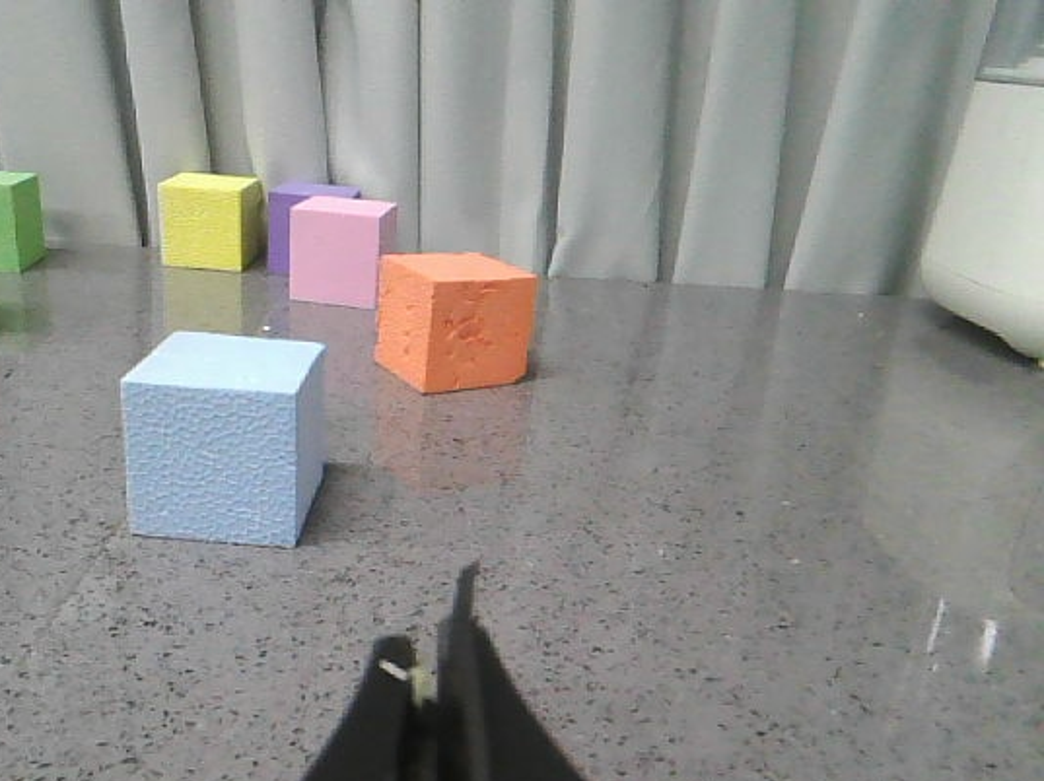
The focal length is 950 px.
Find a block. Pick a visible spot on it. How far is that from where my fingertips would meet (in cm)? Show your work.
Where the fingertips would meet: at (440, 706), depth ≈ 11.7 cm
Block: at (224, 451), depth ≈ 32.9 cm
Ahead = object depth - fingertip depth = 32.9 - 11.7 = 21.2 cm
Right of the fingertips ≈ -6.9 cm
Down from the fingertips ≈ -2.9 cm
Total distance = √(ahead² + right² + down²) = √(21.2² + (-6.9)² + (-2.9)²) = 22.5 cm
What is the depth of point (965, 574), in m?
0.353
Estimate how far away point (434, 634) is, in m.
0.296
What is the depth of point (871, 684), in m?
0.287
